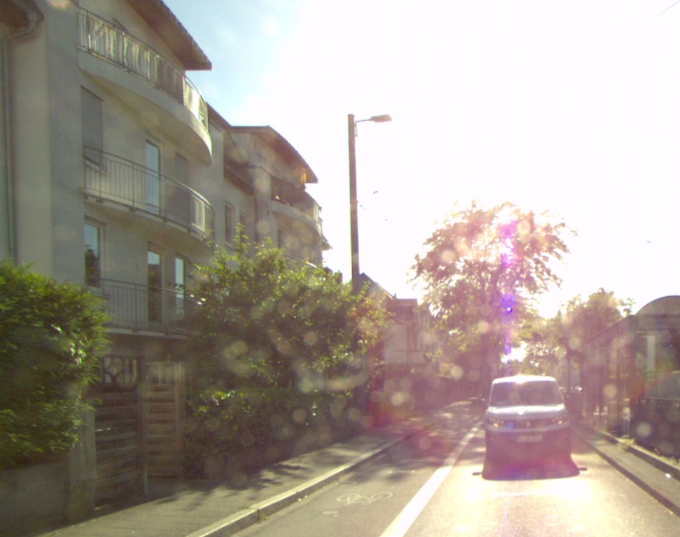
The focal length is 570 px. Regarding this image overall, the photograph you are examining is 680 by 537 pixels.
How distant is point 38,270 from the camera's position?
13625 millimetres

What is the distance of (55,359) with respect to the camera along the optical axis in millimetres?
6504

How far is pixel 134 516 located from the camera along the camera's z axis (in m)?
7.58

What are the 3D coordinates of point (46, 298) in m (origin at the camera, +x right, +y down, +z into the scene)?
(-2.79, 0.40, 6.95)

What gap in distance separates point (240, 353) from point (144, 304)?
3.00m

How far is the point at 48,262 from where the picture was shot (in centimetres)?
1361

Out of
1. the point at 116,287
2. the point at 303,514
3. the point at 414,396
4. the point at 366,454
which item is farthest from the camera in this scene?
the point at 414,396

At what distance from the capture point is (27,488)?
639 centimetres

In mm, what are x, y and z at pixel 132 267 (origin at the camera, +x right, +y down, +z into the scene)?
(-4600, 164, 15924)

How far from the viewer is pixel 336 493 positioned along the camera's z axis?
950 cm

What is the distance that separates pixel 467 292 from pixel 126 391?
1679 inches

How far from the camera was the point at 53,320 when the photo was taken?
22.5 ft

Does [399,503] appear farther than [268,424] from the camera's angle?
No

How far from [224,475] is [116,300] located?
21.8ft

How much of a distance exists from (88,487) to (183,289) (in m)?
9.63

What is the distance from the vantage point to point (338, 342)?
1610 cm

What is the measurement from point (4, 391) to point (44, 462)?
2.83 feet

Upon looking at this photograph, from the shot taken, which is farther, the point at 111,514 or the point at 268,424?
the point at 268,424

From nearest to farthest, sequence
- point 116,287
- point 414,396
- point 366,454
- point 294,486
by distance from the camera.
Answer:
1. point 294,486
2. point 366,454
3. point 116,287
4. point 414,396

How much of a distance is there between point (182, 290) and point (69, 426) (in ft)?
35.0

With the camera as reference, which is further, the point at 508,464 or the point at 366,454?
the point at 366,454

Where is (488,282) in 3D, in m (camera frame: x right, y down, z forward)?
(12.58, 0.81, 47.64)

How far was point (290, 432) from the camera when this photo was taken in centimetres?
1238
